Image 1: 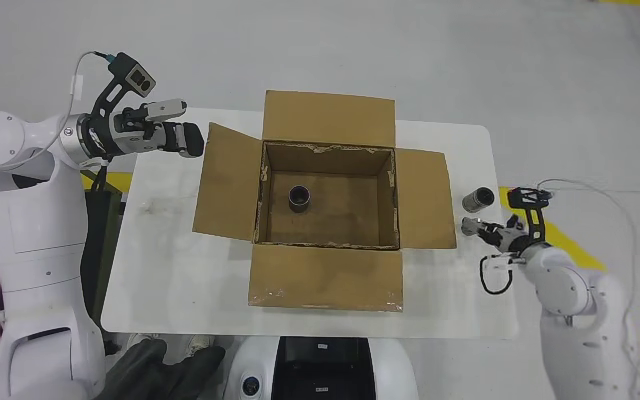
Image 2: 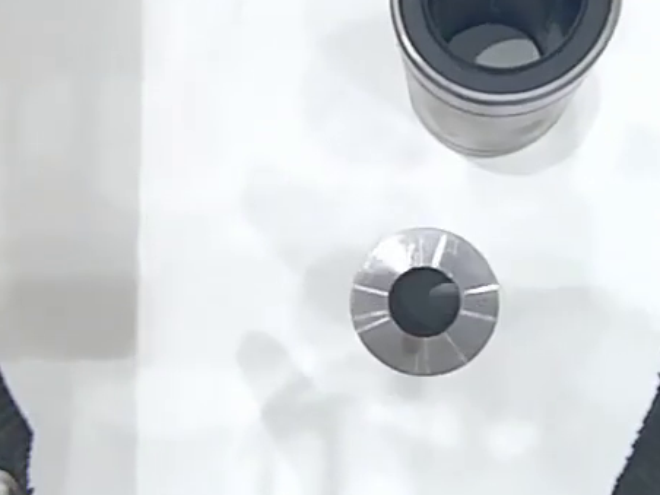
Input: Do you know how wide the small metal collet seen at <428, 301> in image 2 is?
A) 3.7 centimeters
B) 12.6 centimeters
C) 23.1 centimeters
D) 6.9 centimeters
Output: A
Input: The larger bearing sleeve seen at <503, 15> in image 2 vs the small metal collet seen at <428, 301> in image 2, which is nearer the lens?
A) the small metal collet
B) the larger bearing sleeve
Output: A
